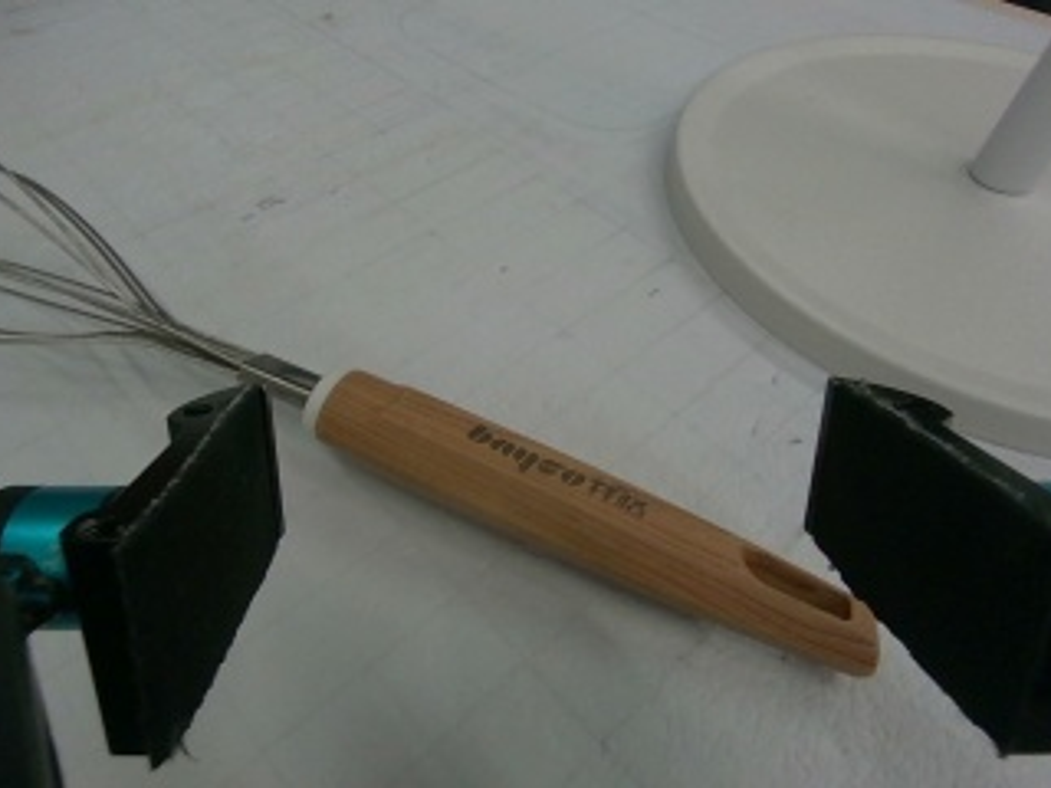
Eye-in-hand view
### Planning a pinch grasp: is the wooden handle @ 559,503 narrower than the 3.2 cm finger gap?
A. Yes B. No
A

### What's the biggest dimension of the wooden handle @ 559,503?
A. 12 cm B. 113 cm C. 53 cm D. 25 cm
A

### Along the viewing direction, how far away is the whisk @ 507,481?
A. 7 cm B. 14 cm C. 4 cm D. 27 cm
B

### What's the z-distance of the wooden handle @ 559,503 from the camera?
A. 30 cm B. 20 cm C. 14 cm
C

